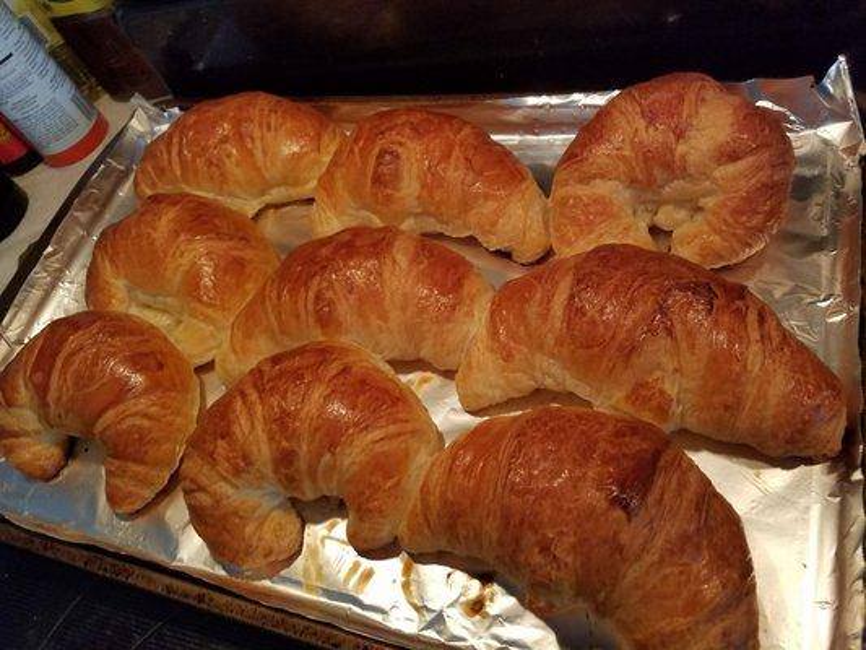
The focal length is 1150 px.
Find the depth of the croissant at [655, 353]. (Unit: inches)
Roughly 19 inches.

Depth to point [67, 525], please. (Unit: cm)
Estimated at 57 centimetres.

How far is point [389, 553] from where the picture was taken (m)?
Its depth is about 0.53 metres.

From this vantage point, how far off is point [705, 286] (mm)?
Point [705, 286] sits about 493 millimetres away.

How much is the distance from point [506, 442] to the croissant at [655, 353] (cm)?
Somewhere around 7 centimetres.

